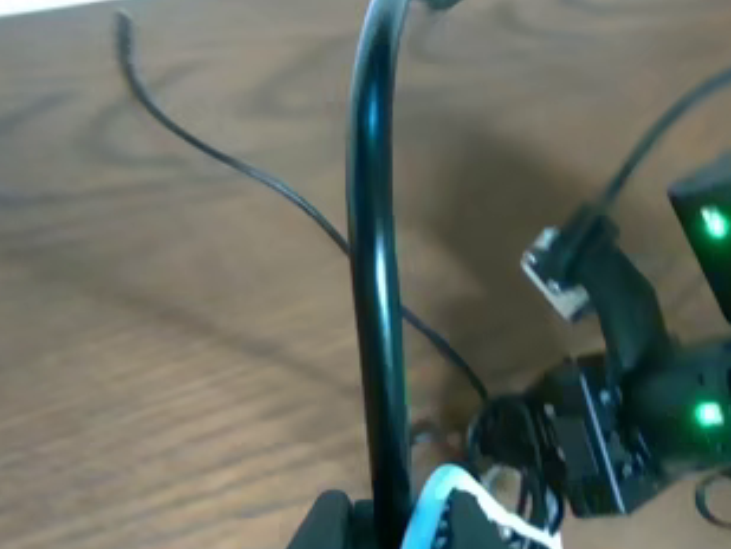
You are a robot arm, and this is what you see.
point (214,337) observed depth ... 42.7 centimetres.
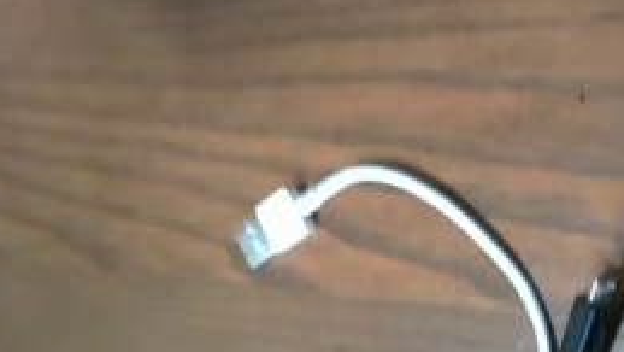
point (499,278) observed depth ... 19.1 centimetres.
